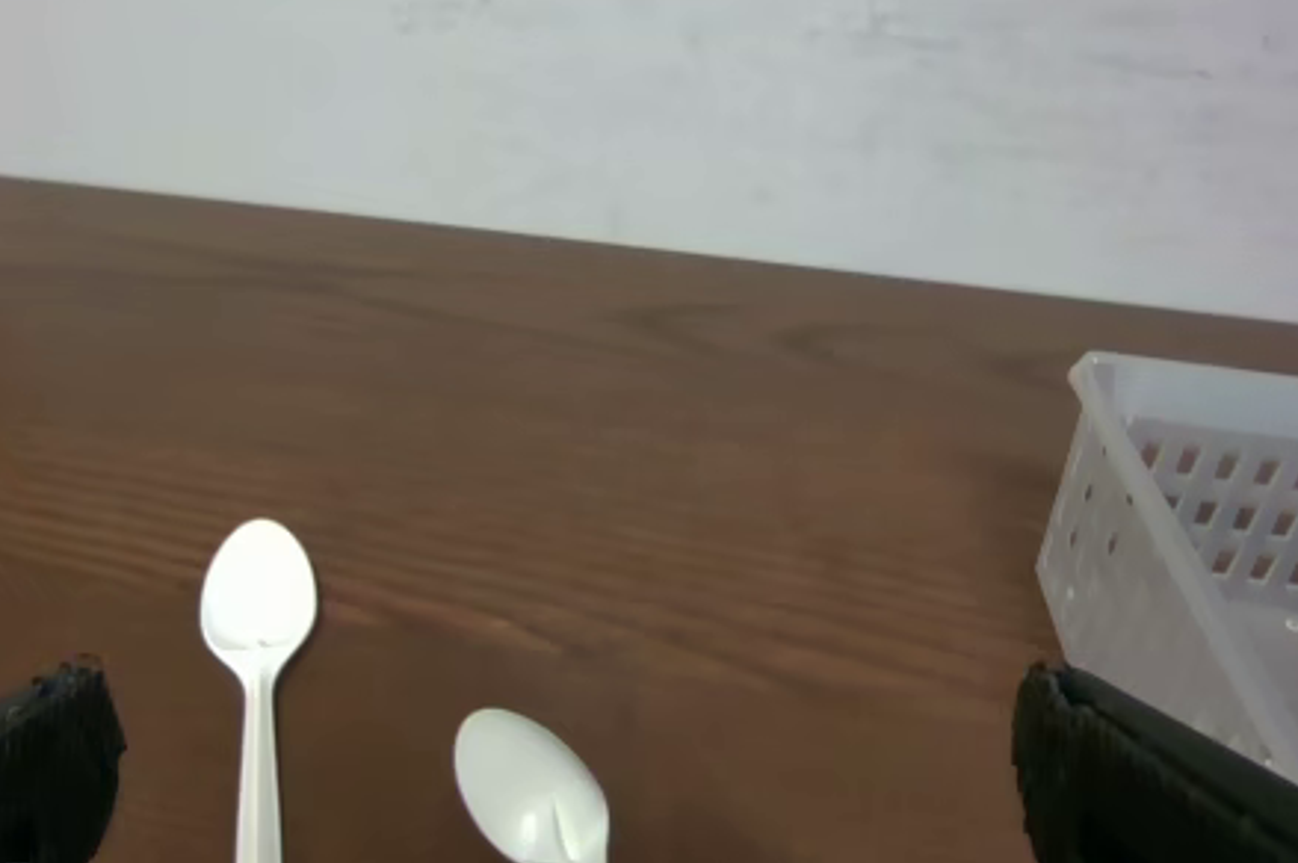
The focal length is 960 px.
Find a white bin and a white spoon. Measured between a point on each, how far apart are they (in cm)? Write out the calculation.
White bin: at (1269, 557), depth ≈ 34.5 cm
White spoon: at (527, 787), depth ≈ 27.3 cm
Difference across the image ≈ 27.2 cm
Depth difference = 34.5 - 27.3 = 7.2 cm
Total distance = √(difference across the image² + depth difference²) = √(27.2² + 7.2²) = 28.1 cm
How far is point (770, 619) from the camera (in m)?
0.339
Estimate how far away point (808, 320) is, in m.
0.540
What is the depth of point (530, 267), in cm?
57.9
